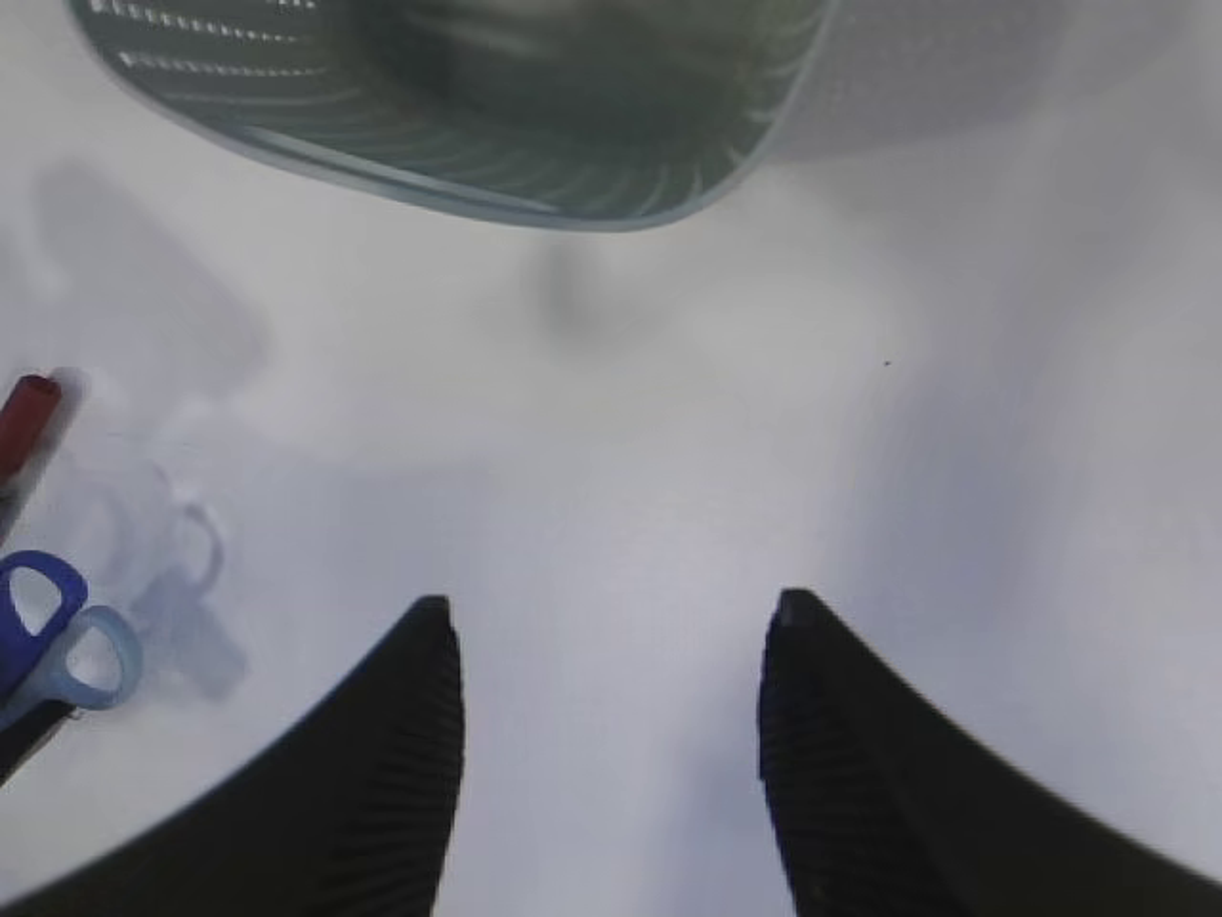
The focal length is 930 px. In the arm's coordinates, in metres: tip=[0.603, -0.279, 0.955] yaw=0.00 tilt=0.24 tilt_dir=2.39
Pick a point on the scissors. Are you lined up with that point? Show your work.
Scissors: at (35, 677)
Where the gripper would land: (692, 370)
Offset right in the picture ≈ -0.218 m
Offset up in the picture ≈ -0.109 m
Picture right, in the arm's axes = (cos(yaw), sin(yaw)) = (cos(0.00), sin(0.00)) = (1.000, 0.000)
Picture up, in the arm's axes = (-sin(yaw), cos(yaw)) = (0.000, 1.000)
Move = offset right × picture right + offset up × picture up = -0.218 × (1.000, 0.000) + (-0.109) × (0.000, 1.000) = (-0.218, -0.109) m
Goal = tip + move = (0.603, -0.279) + (-0.218, -0.109) = (0.385, -0.388) m
Length of the move = √((-0.218)² + (-0.109)²) = 0.244 m
Lined up (within 0.02 m)? 0.244 ≥ 0.02, so no
